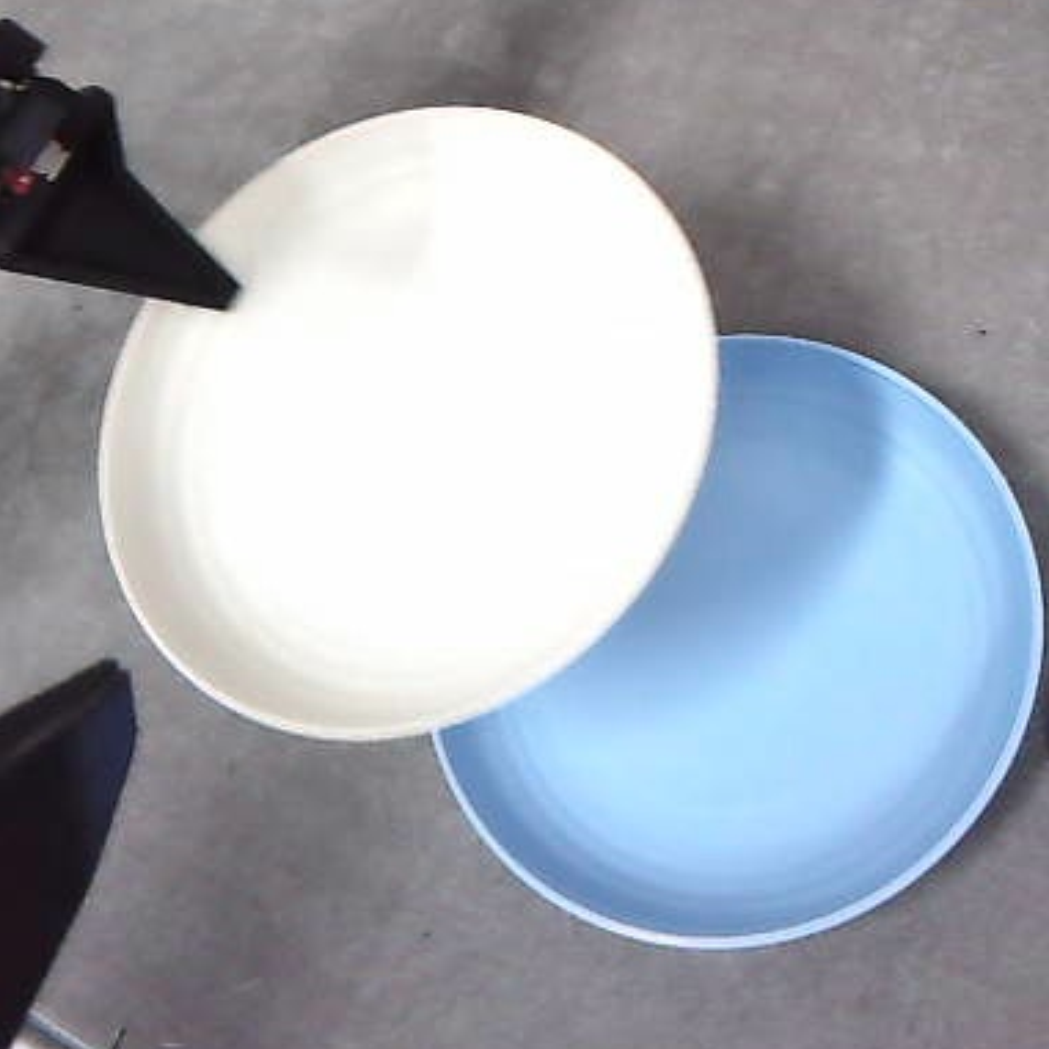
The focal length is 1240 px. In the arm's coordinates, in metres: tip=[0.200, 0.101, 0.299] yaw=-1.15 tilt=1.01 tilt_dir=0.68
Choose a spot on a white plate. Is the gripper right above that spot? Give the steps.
White plate: pixel (411, 422)
Where the gripper would land: (957, 1042)
Error right in the picture ≈ -0.136 m
Error up in the picture ≈ 0.174 m
Picture right, in the arm's axes = (cos(yaw), sin(yaw)) = (cos(-1.15), sin(-1.15)) = (0.408, -0.913)
Picture up, in the arm's axes = (-sin(yaw), cos(yaw)) = (0.913, 0.408)
Move = error right × picture right + error up × picture up = -0.136 × (0.408, -0.913) + 0.174 × (0.913, 0.408) = (0.103, 0.195) m
Target = tip + move = (0.200, 0.101) + (0.103, 0.195) = (0.303, 0.296) m
Length of the move = √(0.103² + 0.195²) = 0.221 m
Lined up (within 0.02 m)? 0.221 ≥ 0.02, so no
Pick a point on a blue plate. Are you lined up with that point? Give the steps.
Blue plate: pixel (786, 681)
Where the gripper would land: (957, 1042)
Error right in the picture ≈ -0.037 m
Error up in the picture ≈ 0.103 m
Picture right, in the arm's axes = (cos(yaw), sin(yaw)) = (cos(-1.15), sin(-1.15)) = (0.408, -0.913)
Picture up, in the arm's axes = (-sin(yaw), cos(yaw)) = (0.913, 0.408)
Move = error right × picture right + error up × picture up = -0.037 × (0.408, -0.913) + 0.103 × (0.913, 0.408) = (0.079, 0.076) m
Target = tip + move = (0.200, 0.101) + (0.079, 0.076) = (0.279, 0.177) m
Length of the move = √(0.079² + 0.076²) = 0.110 m
Lined up (within 0.02 m)? 0.110 ≥ 0.02, so no
